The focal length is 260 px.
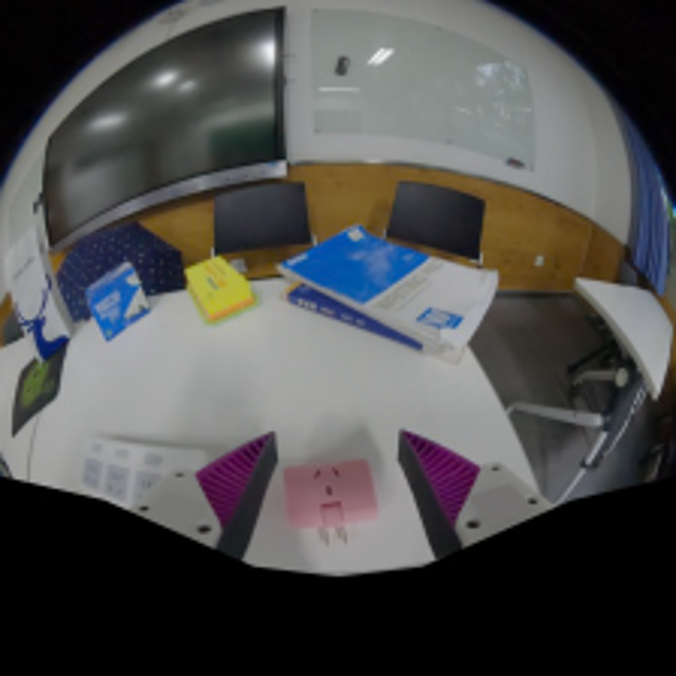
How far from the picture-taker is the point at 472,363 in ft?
0.967

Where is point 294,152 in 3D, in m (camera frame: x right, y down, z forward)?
(-0.224, -0.938, 1.086)

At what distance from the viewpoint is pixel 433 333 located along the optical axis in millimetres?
285

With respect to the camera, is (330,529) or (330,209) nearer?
(330,529)

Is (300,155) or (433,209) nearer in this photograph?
(433,209)

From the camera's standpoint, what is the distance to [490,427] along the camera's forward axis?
0.742 ft

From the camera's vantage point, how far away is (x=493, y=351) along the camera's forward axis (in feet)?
4.676

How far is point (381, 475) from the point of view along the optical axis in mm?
198

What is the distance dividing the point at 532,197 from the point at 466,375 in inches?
75.57

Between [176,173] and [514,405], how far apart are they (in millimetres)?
1917

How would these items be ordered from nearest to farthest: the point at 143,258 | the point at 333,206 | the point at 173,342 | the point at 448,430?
1. the point at 448,430
2. the point at 173,342
3. the point at 143,258
4. the point at 333,206

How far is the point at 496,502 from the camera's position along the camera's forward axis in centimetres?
7.0

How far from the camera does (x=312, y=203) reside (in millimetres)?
1277

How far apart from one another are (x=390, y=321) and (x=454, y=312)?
86 mm

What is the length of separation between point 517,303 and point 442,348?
2132mm

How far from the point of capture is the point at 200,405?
24.8 centimetres

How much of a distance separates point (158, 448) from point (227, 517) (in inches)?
6.46

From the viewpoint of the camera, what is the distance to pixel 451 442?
218mm

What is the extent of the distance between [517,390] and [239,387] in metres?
1.450

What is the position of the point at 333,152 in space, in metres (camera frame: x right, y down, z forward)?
(-0.025, -0.946, 1.110)

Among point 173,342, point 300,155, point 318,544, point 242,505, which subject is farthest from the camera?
point 300,155

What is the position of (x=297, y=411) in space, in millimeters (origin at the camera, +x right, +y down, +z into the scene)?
(-40, 73, 248)

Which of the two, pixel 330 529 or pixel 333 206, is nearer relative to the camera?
pixel 330 529
